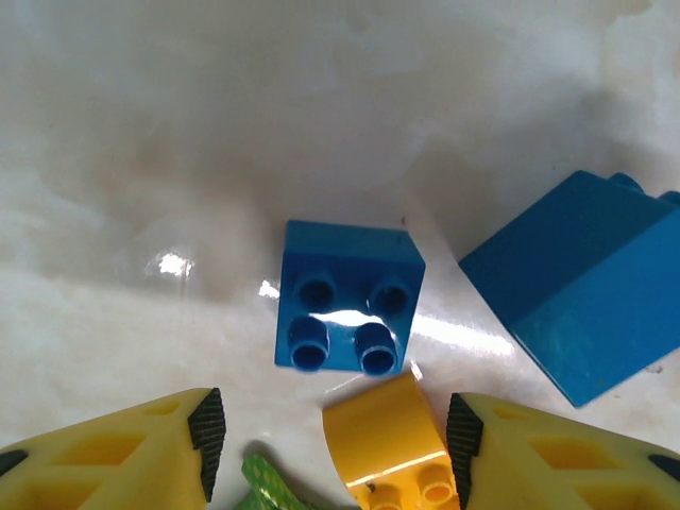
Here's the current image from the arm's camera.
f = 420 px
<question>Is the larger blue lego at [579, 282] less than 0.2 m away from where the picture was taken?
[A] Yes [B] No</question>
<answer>[A] Yes</answer>
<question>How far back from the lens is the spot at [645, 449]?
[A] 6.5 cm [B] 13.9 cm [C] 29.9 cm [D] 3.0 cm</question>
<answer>[A] 6.5 cm</answer>
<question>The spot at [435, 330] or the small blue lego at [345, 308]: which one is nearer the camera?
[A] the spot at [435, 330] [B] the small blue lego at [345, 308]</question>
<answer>[B] the small blue lego at [345, 308]</answer>
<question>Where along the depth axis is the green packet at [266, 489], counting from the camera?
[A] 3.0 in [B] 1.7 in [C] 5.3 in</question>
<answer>[C] 5.3 in</answer>
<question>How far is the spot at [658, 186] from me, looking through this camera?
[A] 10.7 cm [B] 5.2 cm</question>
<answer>[A] 10.7 cm</answer>
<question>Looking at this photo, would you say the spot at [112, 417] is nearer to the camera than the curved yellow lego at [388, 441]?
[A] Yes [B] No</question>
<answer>[A] Yes</answer>
